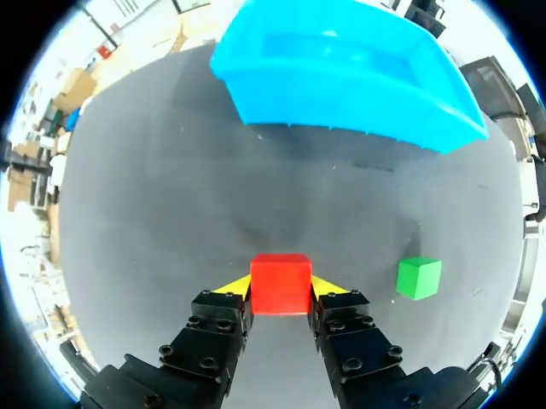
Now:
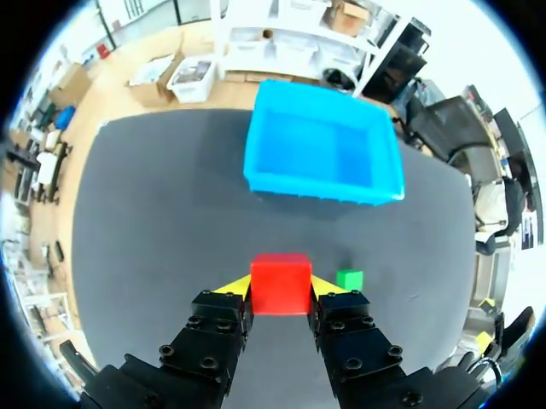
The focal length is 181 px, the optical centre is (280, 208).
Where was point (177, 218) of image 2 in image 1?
[141, 185]
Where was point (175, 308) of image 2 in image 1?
[148, 316]
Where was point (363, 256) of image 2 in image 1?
[436, 234]
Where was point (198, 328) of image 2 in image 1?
on the gripper
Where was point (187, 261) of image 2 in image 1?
[152, 249]
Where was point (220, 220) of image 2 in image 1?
[195, 178]
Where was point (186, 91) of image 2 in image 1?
hidden
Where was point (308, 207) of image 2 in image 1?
[347, 148]
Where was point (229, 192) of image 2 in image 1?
[211, 134]
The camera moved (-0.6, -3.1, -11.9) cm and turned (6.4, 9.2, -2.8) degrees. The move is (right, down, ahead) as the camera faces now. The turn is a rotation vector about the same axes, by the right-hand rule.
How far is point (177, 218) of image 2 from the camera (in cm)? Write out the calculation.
In image 1: (141, 185)
Lens distortion: too large to triangulate
Depth by eye ≈ 23.8 cm
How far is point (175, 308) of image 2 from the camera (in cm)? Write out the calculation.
In image 1: (148, 316)
Lens distortion: too large to triangulate
Depth by eye ≈ 21.0 cm
